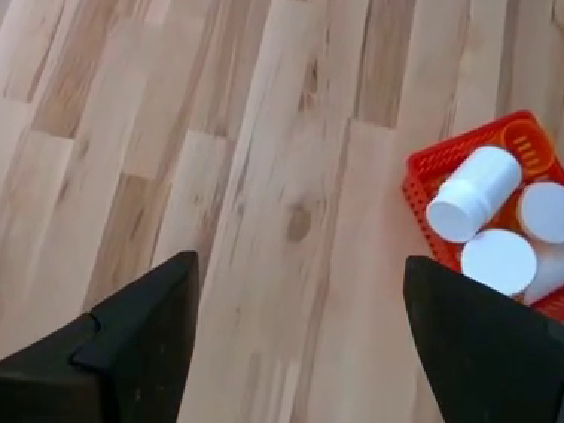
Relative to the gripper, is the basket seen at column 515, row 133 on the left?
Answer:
no
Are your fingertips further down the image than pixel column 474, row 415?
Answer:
no
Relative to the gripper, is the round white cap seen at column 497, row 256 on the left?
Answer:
no
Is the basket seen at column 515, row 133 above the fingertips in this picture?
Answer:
yes
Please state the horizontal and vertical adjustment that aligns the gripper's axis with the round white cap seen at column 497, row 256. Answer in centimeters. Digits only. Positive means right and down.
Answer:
[14.2, 8.9]
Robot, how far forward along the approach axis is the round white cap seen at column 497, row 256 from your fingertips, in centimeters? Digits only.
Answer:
18.7
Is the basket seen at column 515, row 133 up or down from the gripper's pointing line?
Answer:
down
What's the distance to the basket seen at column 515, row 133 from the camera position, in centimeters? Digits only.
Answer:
37.0
